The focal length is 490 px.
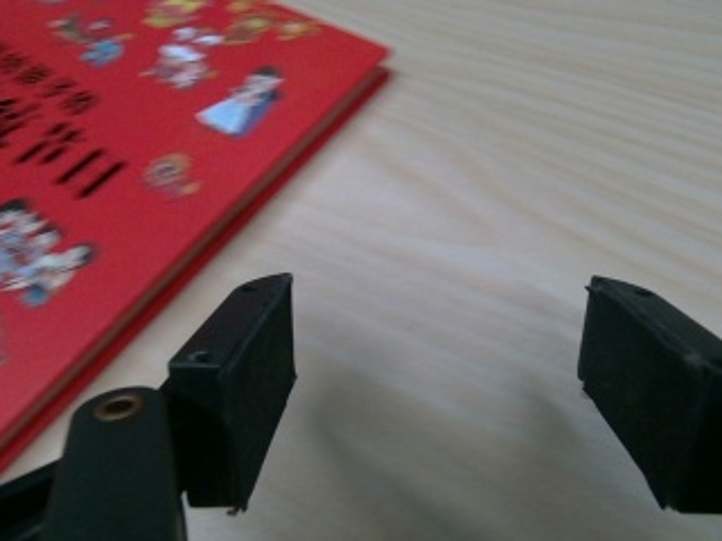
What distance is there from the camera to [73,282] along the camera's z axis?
0.121 metres

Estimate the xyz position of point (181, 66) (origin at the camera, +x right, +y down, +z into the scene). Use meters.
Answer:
(-0.057, -0.066, 0.160)

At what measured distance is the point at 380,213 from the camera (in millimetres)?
141

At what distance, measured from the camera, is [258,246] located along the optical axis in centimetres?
13.8

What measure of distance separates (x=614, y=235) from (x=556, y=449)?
0.207ft

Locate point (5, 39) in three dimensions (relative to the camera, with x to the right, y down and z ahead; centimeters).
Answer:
(-11.9, -7.8, 17.1)

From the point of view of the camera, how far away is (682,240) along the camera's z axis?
131 mm

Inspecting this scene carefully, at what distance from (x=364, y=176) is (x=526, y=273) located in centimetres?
5.6

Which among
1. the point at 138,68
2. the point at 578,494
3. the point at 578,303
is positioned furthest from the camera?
the point at 138,68

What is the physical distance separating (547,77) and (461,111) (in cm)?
3.5

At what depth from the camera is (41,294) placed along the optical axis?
120 mm

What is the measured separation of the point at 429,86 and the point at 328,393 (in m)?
0.110

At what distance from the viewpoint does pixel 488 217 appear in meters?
0.138

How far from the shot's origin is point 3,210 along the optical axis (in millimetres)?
133

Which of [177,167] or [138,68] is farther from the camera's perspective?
[138,68]

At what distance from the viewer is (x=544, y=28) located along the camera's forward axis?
18.1cm

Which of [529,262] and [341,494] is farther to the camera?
[529,262]

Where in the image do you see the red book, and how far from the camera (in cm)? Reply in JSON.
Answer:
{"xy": [50, 190], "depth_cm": 13.6}
